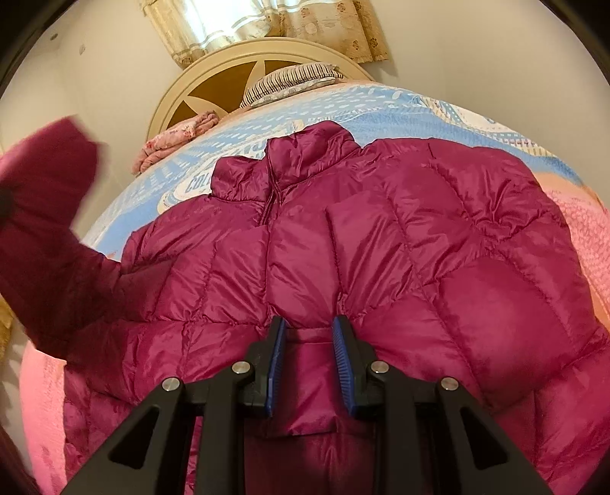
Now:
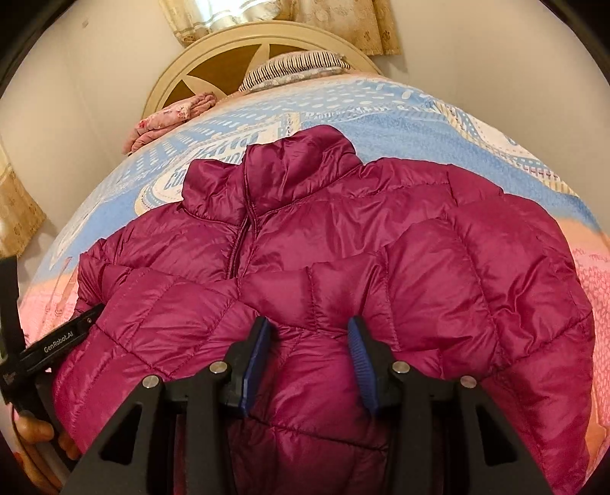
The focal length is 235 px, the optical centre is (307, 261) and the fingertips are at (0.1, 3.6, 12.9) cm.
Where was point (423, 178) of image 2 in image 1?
[409, 148]
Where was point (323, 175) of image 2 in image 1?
[330, 157]
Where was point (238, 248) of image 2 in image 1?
[266, 215]
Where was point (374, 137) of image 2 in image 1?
[369, 131]
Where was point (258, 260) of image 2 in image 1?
[284, 221]
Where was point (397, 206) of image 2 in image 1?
[390, 168]
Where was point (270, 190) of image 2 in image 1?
[290, 170]
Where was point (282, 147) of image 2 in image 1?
[295, 139]
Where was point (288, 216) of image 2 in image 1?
[305, 187]
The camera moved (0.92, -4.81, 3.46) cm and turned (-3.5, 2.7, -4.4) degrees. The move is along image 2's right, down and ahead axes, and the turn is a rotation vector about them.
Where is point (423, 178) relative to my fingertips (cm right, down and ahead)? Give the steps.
In image 1: (409, 148)
Lens distortion: too large to triangulate
Estimated depth ~ 14.8 cm
Right of the camera ~ 8.5 cm
Down from the camera ~ -6.1 cm
Offset = (right, down, depth) - fingertips = (8.5, -6.1, 14.8) - (0.1, 3.6, 12.9) = (8.4, -9.7, 1.9) cm
If I closed now, would that point be between the fingertips? no
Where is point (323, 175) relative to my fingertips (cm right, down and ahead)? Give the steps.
In image 1: (330, 157)
Lens distortion: too large to triangulate
Estimated depth ~ 18.2 cm
Right of the camera ~ 1.3 cm
Down from the camera ~ -7.0 cm
Offset = (right, down, depth) - fingertips = (1.3, -7.0, 18.2) - (0.1, 3.6, 12.9) = (1.2, -10.6, 5.3) cm
If I closed now, would that point be between the fingertips? no
